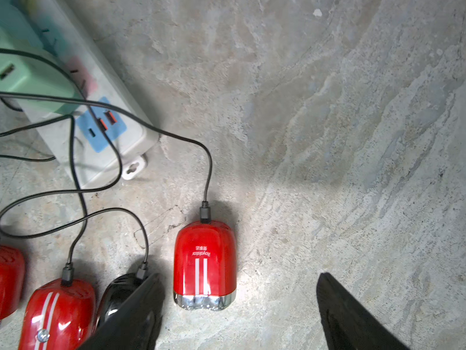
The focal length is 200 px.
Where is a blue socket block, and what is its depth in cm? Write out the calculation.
Location: (113, 124)
Edge pixels: (86, 137), (116, 112)
Apparent span = √((116 - 86)² + (137 - 112)²) = 39 px
True span ≈ 3.3 cm
Depth = focal length × true span / apparent span = 200 × 3.3 / 39 = 16.9 cm
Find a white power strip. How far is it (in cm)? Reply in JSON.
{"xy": [68, 38], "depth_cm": 17.2}
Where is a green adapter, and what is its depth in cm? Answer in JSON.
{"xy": [15, 73], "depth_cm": 12.7}
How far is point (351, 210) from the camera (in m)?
0.199
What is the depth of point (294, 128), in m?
0.200
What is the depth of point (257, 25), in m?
0.200
